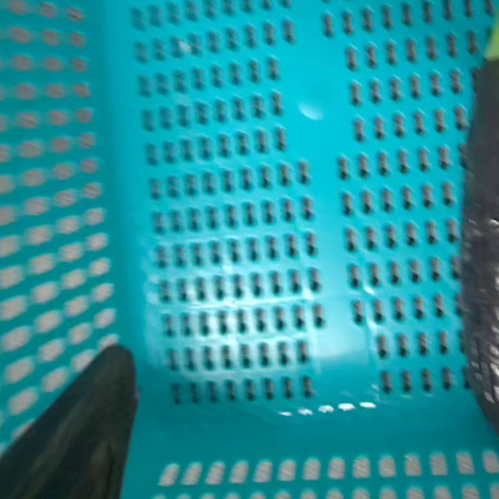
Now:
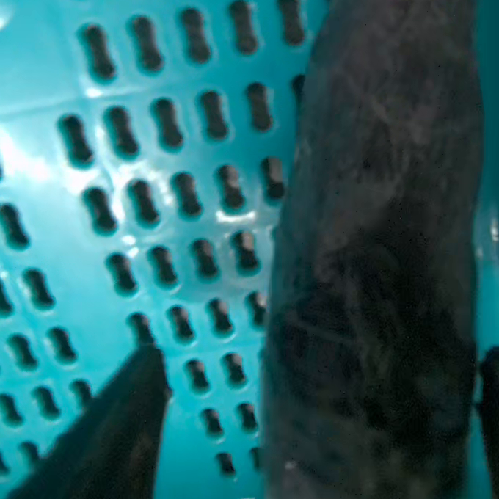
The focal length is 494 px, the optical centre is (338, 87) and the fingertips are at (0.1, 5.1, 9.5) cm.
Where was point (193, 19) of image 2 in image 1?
[397, 119]
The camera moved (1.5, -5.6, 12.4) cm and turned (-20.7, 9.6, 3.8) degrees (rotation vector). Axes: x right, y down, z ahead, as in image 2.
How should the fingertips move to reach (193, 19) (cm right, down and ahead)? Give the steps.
Match in image 1: (397, 119)
Lens distortion: small
Without the rotation = (397, 119) rotated by (20.7, -9.6, -3.8) degrees = (310, -65)
Parallax in x = 310 - 193 = 117 px
Pixels from centre = 310 - 338 = -28 px
Depth = (focal length * move right - pixels from centre * move ahead) / parallax = (494 * 1.5 - (-28) * 12.4) / 117 = (741 - (-347.2)) / 117 = 1088.2 / 117 = 9.3 cm
Right of the camera = (x - centre x) * depth / focal length = (193 - 338) * 9.3 / 494 = -2.7 cm
Down from the camera = (y - centre y) * depth / focal length = (19 - 87) * 9.3 / 494 = -1.3 cm
Offset = (right, down, depth) - fingertips = (-2.7, -1.3, 9.3) - (0.1, 5.1, 9.5) = (-2.8, -6.4, -0.2) cm
Would the fingertips close on that exact spot? no
